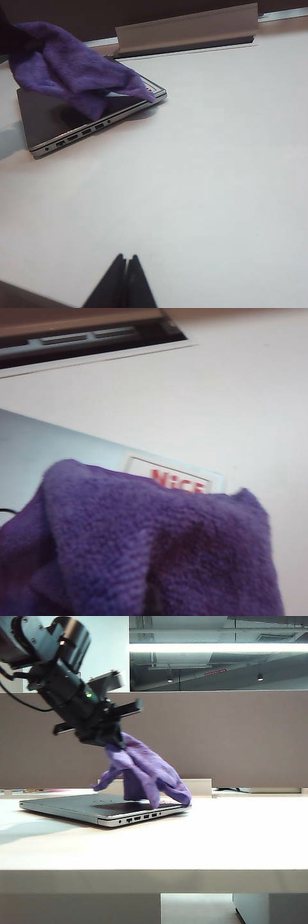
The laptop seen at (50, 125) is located 41 cm from the end effector's fingertips.
